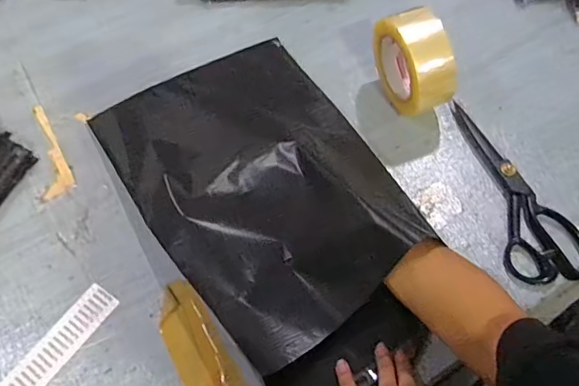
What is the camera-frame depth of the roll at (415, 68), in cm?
58.5
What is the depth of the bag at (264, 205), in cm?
52.5
